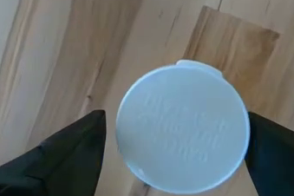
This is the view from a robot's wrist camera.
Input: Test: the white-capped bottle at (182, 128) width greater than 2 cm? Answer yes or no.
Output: yes
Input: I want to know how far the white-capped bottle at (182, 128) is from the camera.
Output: 9.1 cm
